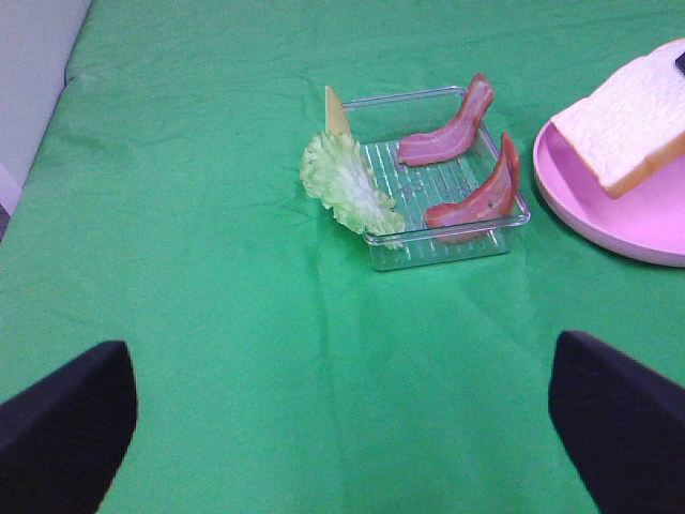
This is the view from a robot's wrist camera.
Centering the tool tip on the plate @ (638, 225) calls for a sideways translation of 0.263 m to the right.
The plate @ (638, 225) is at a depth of 0.461 m.
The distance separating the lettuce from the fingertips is 0.326 m.
